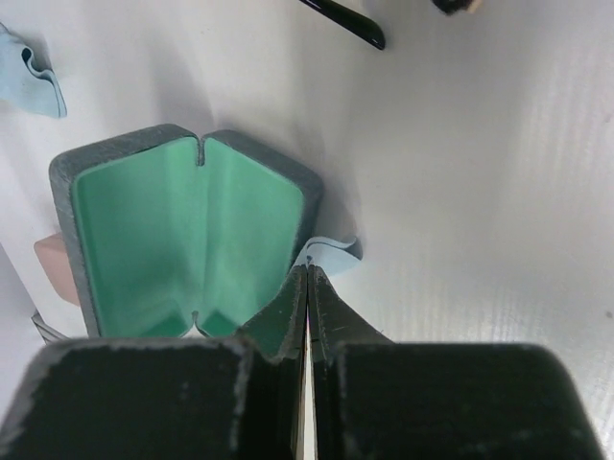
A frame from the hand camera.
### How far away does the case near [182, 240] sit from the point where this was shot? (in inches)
8.9 inches

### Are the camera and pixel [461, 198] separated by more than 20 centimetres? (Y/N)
N

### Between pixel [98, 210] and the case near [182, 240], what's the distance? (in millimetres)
68 millimetres

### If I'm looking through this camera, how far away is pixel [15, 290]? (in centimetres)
59.9 centimetres

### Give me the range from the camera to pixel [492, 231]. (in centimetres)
14.3 centimetres

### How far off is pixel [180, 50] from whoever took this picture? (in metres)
0.192 metres

